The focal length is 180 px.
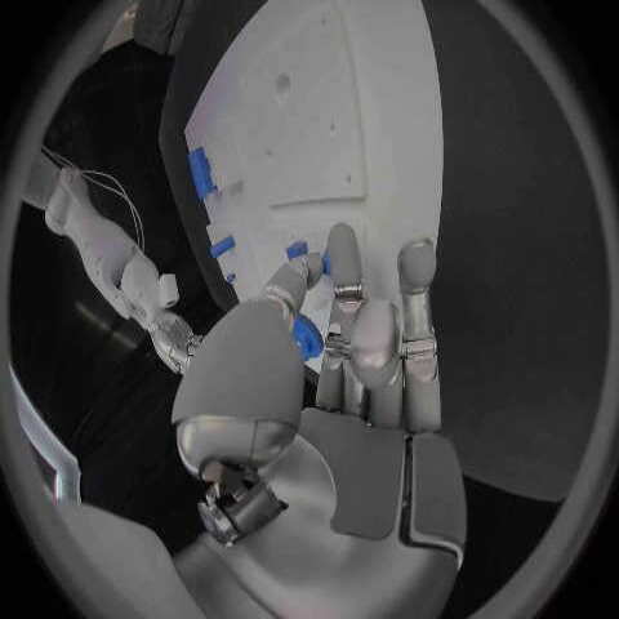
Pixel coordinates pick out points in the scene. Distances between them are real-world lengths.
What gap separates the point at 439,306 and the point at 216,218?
352 millimetres

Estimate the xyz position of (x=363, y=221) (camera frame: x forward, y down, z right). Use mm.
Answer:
(123, -53, 37)

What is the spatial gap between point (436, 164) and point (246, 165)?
183 millimetres

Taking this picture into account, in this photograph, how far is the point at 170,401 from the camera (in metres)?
0.803

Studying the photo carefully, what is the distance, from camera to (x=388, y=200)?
103 millimetres

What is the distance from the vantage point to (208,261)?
465mm

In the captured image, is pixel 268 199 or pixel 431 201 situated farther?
pixel 268 199

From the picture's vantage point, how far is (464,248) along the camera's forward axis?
8.4 centimetres

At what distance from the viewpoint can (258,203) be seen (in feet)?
0.606

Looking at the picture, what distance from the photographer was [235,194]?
8.17 inches

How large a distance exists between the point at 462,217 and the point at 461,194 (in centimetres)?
1.1

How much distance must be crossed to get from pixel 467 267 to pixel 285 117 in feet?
0.524

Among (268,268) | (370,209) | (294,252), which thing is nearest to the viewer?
(370,209)

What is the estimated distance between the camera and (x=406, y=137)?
0.076 meters

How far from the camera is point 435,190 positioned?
81 mm

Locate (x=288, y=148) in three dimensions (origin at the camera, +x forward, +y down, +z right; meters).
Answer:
(0.122, -0.106, -0.021)

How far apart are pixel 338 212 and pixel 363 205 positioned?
0.073 feet

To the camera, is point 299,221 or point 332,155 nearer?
point 332,155

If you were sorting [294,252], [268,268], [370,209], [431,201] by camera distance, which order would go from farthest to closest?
[268,268], [294,252], [370,209], [431,201]

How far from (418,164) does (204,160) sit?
10.44 inches

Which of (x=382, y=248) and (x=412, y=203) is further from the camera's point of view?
(x=382, y=248)

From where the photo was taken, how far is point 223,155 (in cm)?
16.4

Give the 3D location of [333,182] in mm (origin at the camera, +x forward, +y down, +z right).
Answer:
(114, -73, 14)
